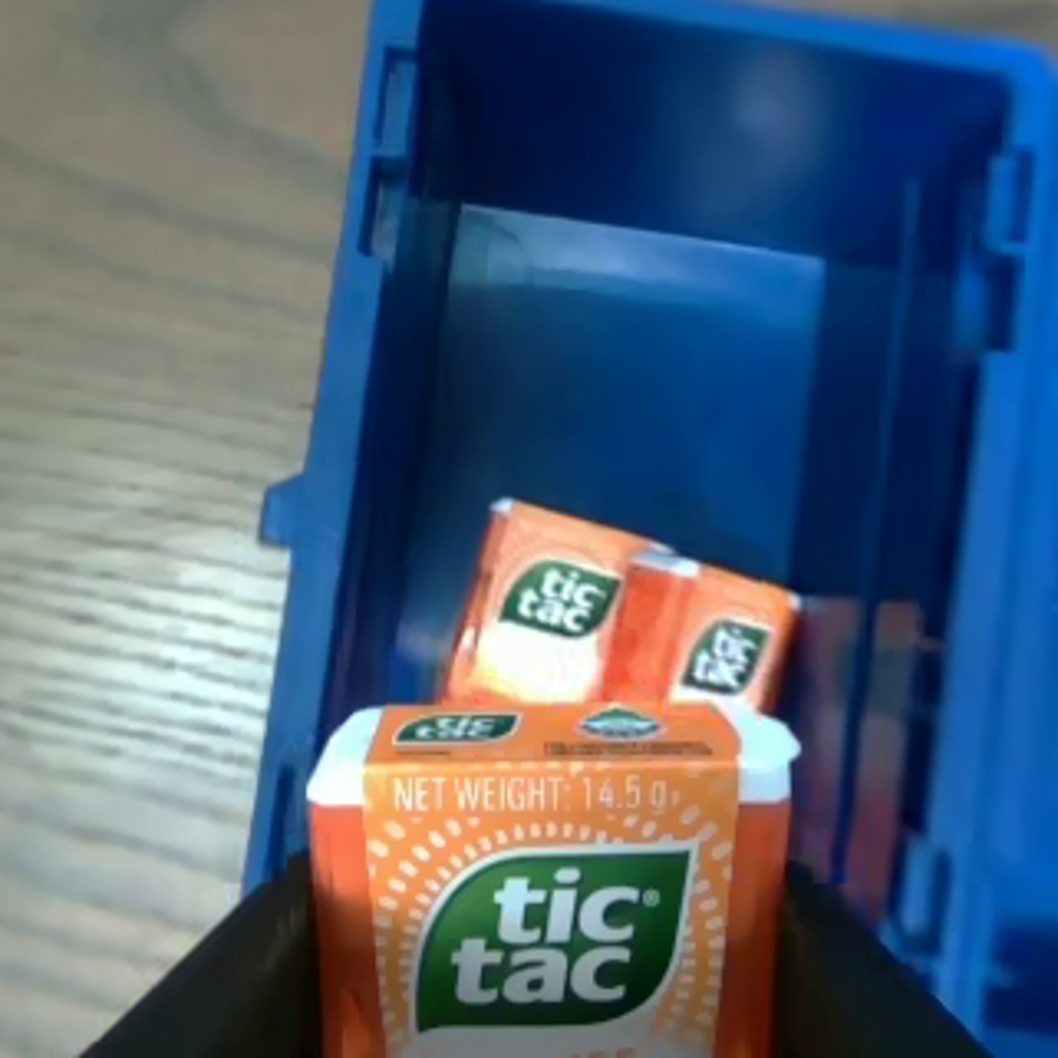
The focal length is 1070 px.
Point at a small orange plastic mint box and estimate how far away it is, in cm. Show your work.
Pixel: (545, 838)
Opposite edges: (318, 911), (776, 911)
Span in the image = 776 - 318 = 458 px
Actual span ≈ 3.2 cm
Depth = focal length · actual span / span in the image = 1070 · 3.2 / 458 = 7.5 cm
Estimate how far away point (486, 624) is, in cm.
20.0
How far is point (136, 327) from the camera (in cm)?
22.9
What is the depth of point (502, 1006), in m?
0.074
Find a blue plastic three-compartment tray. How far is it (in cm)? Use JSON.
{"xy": [964, 341], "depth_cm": 15.4}
